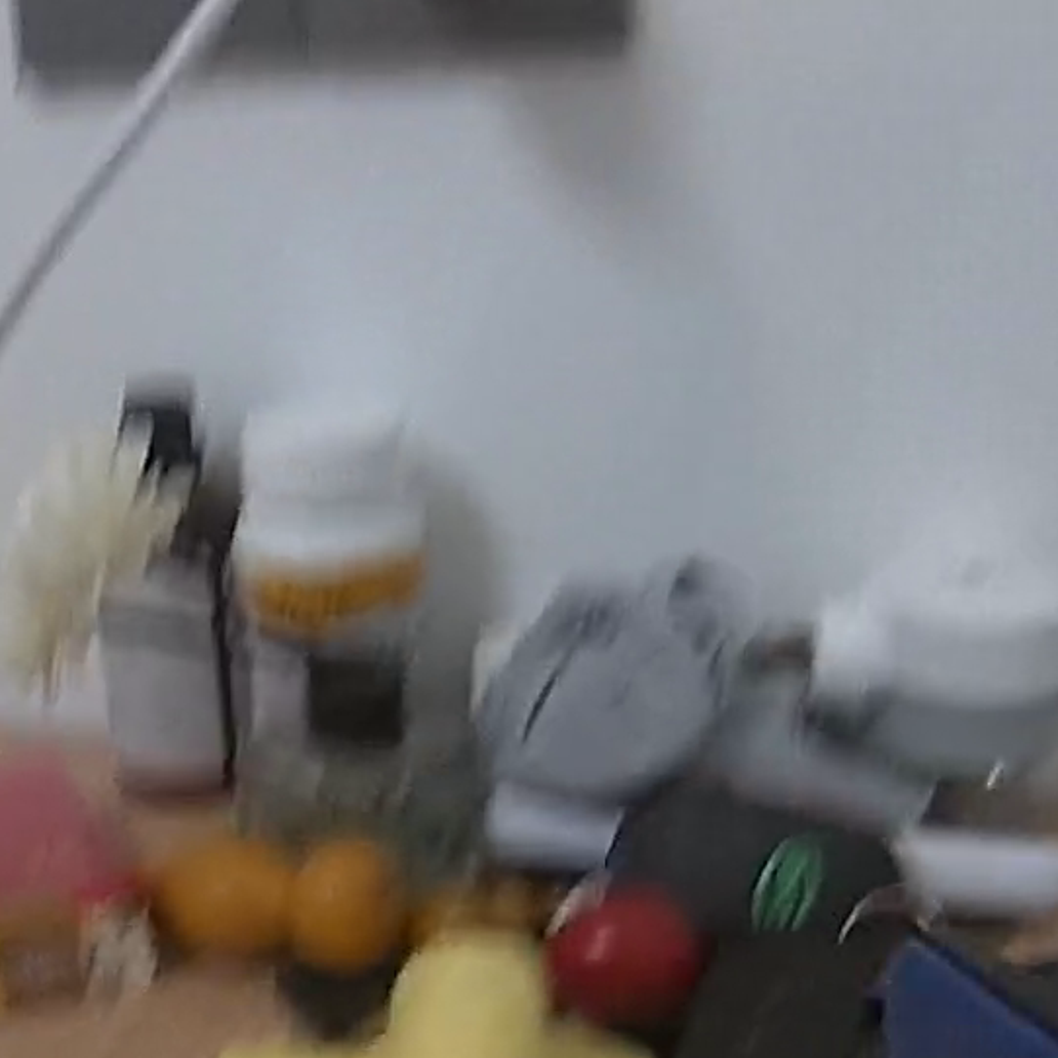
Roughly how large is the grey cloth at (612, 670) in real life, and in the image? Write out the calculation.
True span ≈ 4.9 cm
Edge pixels: (573, 800), (637, 587)
Span in the image = √((637 - 573)² + (800 - 587)²) = 222 px
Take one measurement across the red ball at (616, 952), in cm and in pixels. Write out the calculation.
True span ≈ 3.0 cm
Edge pixels: (555, 922), (693, 991)
Span in the image = √((693 - 555)² + (991 - 922)²) = 154 px
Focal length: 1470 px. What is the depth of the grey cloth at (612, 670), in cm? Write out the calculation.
Depth = focal length · true span / span in the image = 1470 · 4.9 / 222 = 32.4 cm
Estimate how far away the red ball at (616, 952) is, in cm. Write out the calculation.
Depth = focal length · true span / span in the image = 1470 · 3.0 / 154 = 28.6 cm
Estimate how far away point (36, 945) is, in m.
0.290
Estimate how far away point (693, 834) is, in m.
0.293
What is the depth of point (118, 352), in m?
0.382
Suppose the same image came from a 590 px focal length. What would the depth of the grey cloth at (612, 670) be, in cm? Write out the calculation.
Depth = focal length · true span / span in the image = 590 · 4.9 / 222 = 13.0 cm
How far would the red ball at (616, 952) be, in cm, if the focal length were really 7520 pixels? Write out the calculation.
Depth = focal length · true span / span in the image = 7520 · 3.0 / 154 = 146.5 cm
